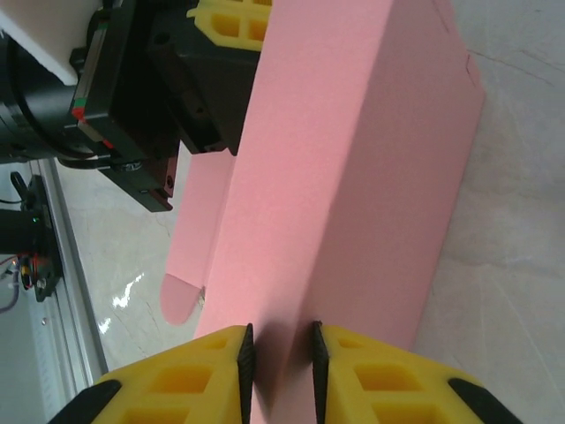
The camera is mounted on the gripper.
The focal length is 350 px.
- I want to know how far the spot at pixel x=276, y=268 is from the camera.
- 9.3 centimetres.
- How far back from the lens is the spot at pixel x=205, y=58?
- 11.0 centimetres.
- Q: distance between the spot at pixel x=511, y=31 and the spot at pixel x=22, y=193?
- 64.9 centimetres.
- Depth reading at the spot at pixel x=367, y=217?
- 10.0 centimetres.
